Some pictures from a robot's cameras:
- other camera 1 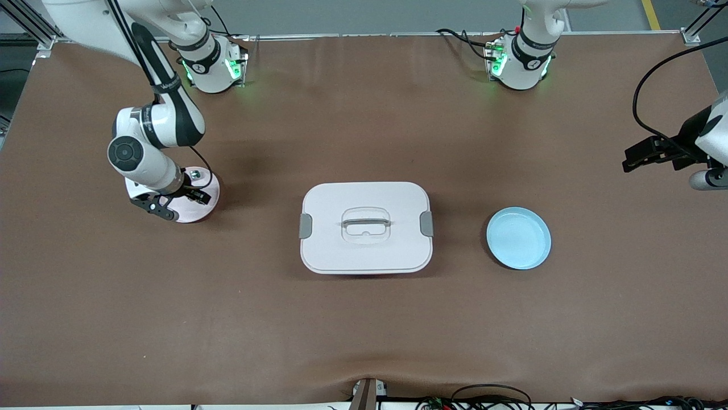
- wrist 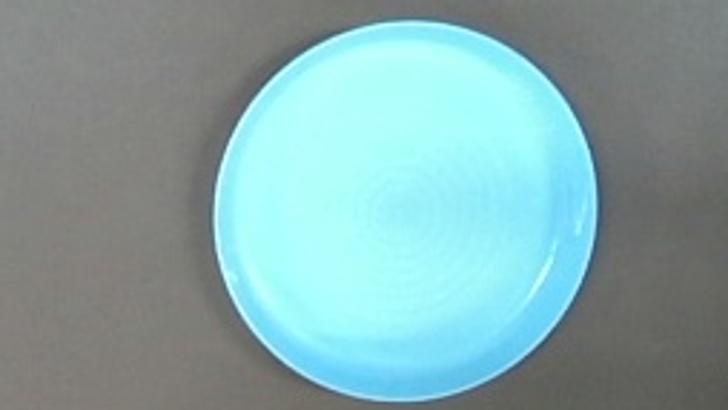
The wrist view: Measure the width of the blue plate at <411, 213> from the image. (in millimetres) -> 187 millimetres
